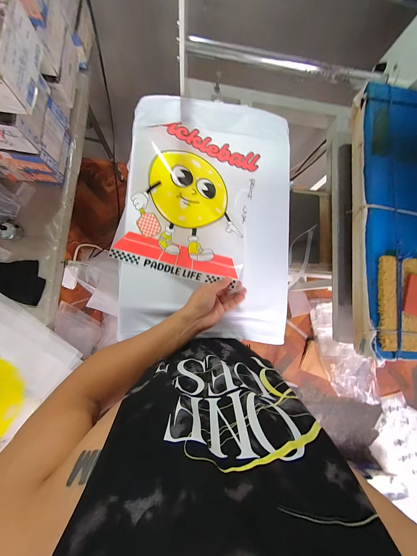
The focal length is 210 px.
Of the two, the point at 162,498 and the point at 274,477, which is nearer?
the point at 162,498

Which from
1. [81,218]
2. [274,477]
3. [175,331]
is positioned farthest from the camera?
[81,218]

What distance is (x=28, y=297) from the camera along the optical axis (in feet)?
1.89

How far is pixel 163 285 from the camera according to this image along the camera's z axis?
49.4 centimetres

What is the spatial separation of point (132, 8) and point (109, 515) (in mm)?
1084

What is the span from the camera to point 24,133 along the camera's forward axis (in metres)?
0.42

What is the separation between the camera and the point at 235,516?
0.15 m

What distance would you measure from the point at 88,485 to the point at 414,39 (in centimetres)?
100.3

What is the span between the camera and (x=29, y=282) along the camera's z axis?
58.6 centimetres

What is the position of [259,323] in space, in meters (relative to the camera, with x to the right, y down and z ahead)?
(0.122, 0.109, 0.510)

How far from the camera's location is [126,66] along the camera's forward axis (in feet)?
2.38

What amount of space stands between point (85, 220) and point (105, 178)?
30.8 centimetres

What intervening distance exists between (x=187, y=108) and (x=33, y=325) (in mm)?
704

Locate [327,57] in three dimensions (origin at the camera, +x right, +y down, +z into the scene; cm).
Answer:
(37.8, -70.2, 68.6)

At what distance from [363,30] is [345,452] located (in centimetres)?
212.7

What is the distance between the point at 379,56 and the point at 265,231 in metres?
0.61

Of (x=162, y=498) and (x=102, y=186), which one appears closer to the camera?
(x=162, y=498)

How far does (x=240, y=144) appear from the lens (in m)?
0.56

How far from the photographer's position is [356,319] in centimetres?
45.8

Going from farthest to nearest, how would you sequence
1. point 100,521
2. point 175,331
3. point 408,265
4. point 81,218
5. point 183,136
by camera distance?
1. point 81,218
2. point 183,136
3. point 408,265
4. point 175,331
5. point 100,521

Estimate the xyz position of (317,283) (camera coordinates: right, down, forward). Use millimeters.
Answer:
(620, 33, 1220)

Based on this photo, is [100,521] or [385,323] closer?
[100,521]

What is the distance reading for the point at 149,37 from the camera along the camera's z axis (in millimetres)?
687
